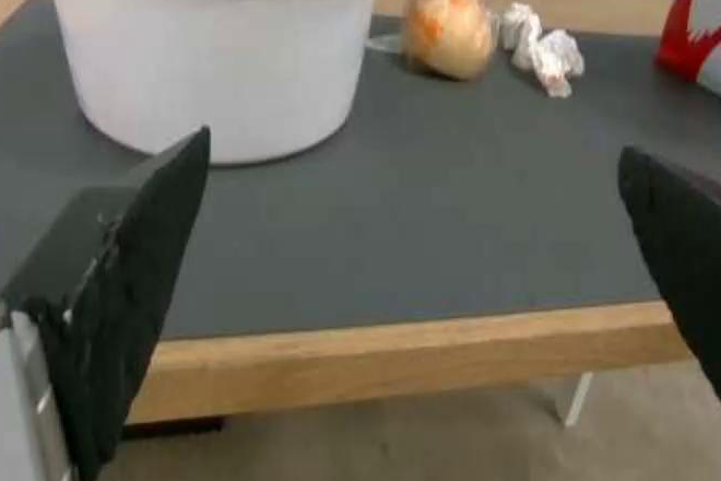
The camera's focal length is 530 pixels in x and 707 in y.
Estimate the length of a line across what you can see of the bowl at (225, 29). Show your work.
Physical size ≈ 18.5 cm
Edge pixels: (56, 8), (364, 47)
Size in the image = sqrt((364 - 56)^2 + (47 - 8)^2) = 310 px
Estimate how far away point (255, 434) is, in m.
1.171
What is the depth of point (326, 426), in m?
1.209
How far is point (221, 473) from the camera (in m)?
1.098
